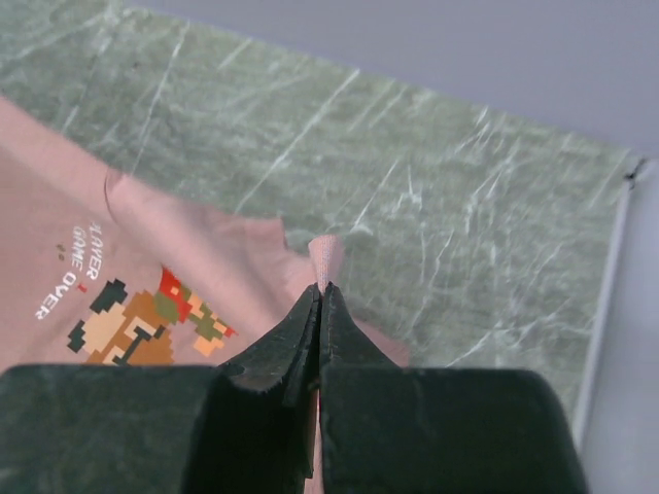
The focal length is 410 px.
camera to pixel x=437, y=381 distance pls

From where the picture was taken, pixel x=437, y=381 is about 0.033 meters away.

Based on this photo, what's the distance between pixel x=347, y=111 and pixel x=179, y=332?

The 3D distance between pixel x=347, y=111 and pixel x=179, y=332 comes to 0.311 meters.

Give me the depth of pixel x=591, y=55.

The picture puts pixel x=591, y=55 at a depth of 0.372 meters.

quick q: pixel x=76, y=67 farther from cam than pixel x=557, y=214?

yes

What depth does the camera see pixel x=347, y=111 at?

From the viewpoint of this photo, pixel x=347, y=111 is 0.483 meters away.

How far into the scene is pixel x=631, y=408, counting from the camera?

From the lens, pixel x=631, y=408 is about 0.361 meters away.

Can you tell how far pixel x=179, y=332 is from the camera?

The camera is separated from pixel x=179, y=332 by 0.407 meters.

